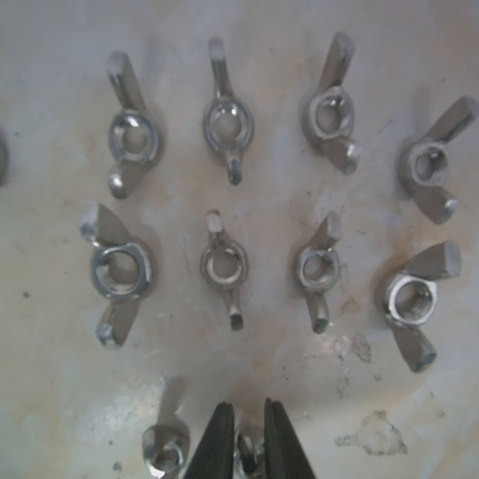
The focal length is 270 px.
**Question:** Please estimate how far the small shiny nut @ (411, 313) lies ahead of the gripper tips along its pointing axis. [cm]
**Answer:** 1.3 centimetres

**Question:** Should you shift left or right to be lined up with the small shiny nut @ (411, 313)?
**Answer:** right

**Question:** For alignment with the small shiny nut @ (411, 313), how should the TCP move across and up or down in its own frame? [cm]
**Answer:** right 5.1 centimetres, up 2.7 centimetres

